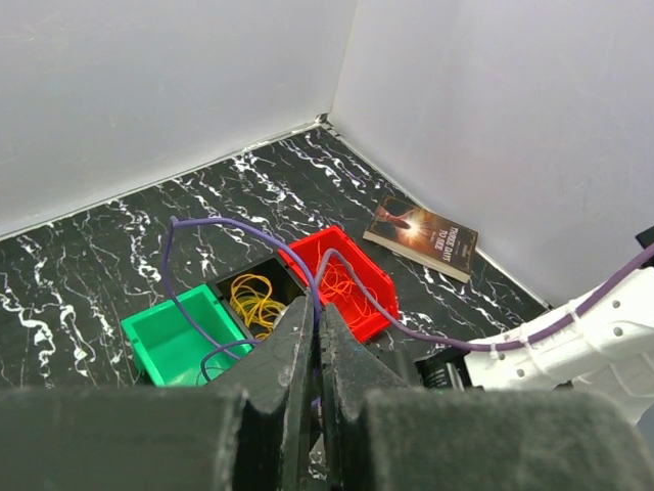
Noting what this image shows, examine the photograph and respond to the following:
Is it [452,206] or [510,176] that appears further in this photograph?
[452,206]

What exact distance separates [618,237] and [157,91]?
80.4 centimetres

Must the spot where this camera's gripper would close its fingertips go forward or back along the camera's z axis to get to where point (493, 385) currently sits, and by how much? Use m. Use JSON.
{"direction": "forward", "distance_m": 0.247}

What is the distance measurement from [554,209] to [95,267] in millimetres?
776

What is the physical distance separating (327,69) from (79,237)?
63.0 cm

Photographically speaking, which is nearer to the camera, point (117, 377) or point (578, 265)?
point (117, 377)

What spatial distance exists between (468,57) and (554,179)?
26.2 centimetres

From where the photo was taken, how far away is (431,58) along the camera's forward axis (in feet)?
2.761

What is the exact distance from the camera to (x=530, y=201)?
80.6 centimetres

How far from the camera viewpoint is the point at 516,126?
2.534 ft

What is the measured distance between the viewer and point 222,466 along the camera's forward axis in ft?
0.103

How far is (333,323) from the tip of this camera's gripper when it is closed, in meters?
0.035

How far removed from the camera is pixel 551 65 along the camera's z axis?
69.2 centimetres

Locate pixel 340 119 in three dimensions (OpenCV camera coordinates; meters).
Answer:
(0.034, -0.311, 1.094)

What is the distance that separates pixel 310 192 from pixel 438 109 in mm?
303

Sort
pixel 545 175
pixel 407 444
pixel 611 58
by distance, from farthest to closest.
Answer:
pixel 545 175 > pixel 611 58 > pixel 407 444

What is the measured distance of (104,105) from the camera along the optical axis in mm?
698

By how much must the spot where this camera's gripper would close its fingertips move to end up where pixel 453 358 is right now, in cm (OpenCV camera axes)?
(12.9, 9.2, 28.7)

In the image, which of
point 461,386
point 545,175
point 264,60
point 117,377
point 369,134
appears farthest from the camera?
point 369,134

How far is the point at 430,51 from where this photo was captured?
839 mm

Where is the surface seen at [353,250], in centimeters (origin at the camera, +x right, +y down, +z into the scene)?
(4.2, 0.7, 71.7)

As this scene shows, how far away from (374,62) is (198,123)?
0.395m

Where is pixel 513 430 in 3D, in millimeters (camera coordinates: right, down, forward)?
(13, 13, 32)

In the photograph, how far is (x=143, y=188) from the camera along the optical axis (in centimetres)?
81.7

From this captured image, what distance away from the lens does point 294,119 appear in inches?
40.66

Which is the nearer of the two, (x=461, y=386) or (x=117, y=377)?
(x=461, y=386)

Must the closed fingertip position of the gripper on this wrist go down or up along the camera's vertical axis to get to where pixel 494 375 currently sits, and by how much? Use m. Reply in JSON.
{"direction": "down", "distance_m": 0.099}
